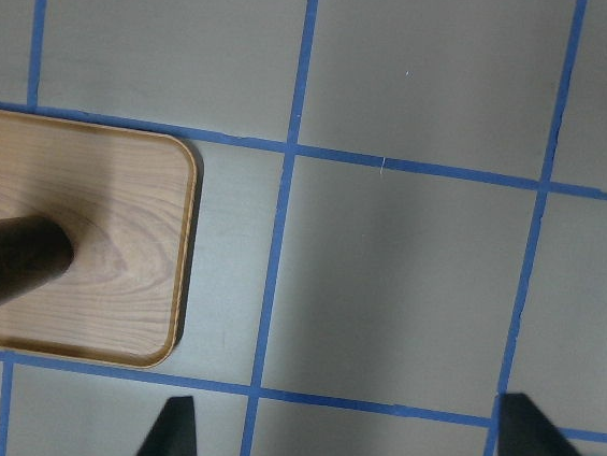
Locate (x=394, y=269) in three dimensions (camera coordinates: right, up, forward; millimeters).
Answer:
(88, -40, 477)

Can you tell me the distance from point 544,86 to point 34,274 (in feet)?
1.566

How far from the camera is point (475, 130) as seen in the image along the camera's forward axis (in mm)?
462

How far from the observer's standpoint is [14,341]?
48.3 cm

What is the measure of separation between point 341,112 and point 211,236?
16.8 cm

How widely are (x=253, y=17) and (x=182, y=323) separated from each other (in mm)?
293

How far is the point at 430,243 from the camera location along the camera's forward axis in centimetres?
47.4

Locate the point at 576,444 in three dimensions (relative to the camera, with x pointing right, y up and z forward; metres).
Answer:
(0.275, -0.218, 0.498)

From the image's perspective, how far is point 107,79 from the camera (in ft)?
1.496

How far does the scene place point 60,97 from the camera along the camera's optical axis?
1.502 ft

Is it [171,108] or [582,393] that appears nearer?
[171,108]

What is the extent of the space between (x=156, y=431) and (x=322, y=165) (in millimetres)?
362

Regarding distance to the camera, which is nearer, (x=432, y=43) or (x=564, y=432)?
(x=432, y=43)

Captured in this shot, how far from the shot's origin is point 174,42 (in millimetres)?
452

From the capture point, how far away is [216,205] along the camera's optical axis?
1.541 feet

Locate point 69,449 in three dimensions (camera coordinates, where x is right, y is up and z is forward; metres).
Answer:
(-0.234, -0.221, 0.498)

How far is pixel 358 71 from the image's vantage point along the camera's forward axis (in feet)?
1.494

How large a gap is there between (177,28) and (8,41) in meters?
0.156

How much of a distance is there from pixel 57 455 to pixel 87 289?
174 mm

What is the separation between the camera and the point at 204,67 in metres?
0.455
